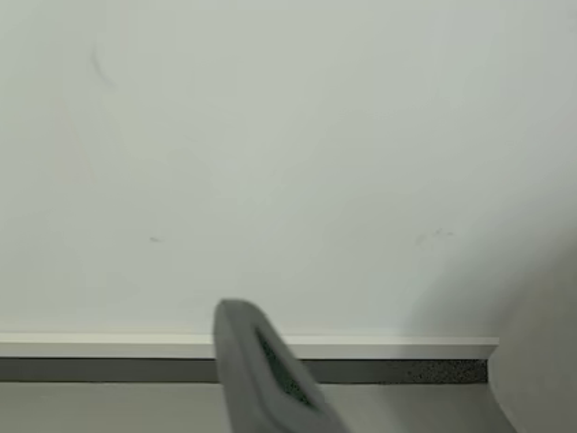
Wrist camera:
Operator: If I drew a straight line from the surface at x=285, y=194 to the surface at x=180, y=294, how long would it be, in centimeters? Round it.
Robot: 15cm
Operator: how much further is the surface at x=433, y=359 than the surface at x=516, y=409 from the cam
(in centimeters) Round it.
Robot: 17cm
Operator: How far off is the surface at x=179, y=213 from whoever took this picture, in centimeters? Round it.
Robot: 67cm
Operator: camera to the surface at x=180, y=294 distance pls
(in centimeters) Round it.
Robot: 73cm
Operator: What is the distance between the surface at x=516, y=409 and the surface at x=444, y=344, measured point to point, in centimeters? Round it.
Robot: 17cm
